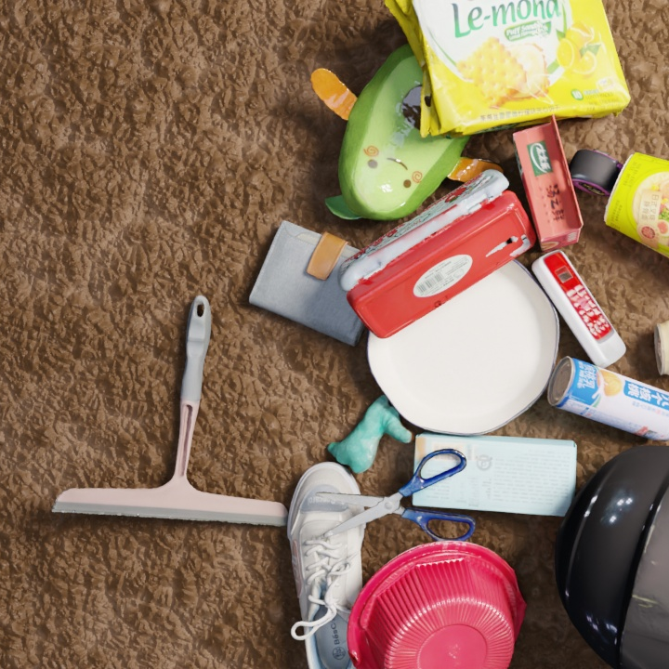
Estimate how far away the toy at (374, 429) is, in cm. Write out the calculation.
Edges: (337, 462), (398, 412)
Physical size ~ 8.5 cm
Apparent size = sqrt((398 - 337)**2 + (462 - 412)**2) = 79 px
Focal length ~ 850 px
Depth = focal length * physical size / apparent size = 850 * 8.5 / 79 = 91.5 cm
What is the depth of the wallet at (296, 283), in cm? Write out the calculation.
Edges: (253, 284), (364, 330)
Physical size ~ 13.2 cm
Apparent size = sqrt((364 - 253)**2 + (330 - 284)**2) = 120 px
Depth = focal length * physical size / apparent size = 850 * 13.2 / 120 = 93.5 cm
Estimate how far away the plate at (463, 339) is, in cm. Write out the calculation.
Edges: (387, 399), (558, 315)
Physical size ~ 20.5 cm
Apparent size = sqrt((558 - 387)**2 + (399 - 315)**2) = 191 px
Depth = focal length * physical size / apparent size = 850 * 20.5 / 191 = 91.2 cm
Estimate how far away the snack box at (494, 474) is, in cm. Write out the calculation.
Edges: (413, 464), (576, 475)
Physical size ~ 17.6 cm
Apparent size = sqrt((576 - 413)**2 + (475 - 464)**2) = 163 px
Depth = focal length * physical size / apparent size = 850 * 17.6 / 163 = 91.8 cm
